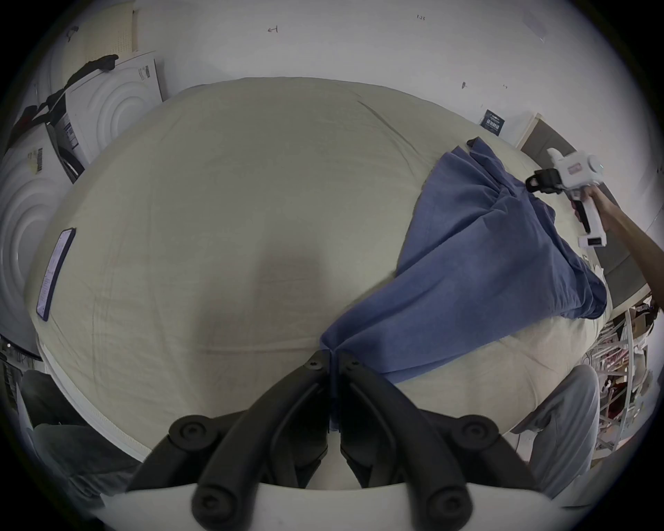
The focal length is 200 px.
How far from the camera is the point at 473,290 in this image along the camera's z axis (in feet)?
0.51

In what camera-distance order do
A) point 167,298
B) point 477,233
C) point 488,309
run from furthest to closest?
point 477,233, point 488,309, point 167,298

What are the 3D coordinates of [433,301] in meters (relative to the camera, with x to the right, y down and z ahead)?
(0.082, 0.028, 0.145)

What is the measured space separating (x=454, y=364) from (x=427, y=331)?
0.04 metres

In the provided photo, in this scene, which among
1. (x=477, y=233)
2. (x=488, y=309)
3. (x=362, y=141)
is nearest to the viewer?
(x=488, y=309)

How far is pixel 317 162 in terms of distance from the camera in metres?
0.20

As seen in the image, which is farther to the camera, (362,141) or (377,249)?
(362,141)

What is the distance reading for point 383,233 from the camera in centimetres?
16.7

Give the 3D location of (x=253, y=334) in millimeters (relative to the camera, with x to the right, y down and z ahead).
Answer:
(-51, 44, 117)

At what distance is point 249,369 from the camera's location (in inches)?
4.20

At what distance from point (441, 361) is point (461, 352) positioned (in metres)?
0.02

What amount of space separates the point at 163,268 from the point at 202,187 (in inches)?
3.84

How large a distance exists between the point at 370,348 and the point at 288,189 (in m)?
0.16

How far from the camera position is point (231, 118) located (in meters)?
0.26

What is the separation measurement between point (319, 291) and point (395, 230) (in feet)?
0.29

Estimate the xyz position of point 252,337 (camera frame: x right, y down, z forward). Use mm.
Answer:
(-52, 46, 116)

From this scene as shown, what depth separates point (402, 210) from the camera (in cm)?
18.5

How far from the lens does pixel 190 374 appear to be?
97mm

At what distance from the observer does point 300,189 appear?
18.0 centimetres

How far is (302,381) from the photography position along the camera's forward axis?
0.07 meters

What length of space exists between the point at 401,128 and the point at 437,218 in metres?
0.24

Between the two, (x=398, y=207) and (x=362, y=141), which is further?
(x=362, y=141)

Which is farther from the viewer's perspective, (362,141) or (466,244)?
(362,141)
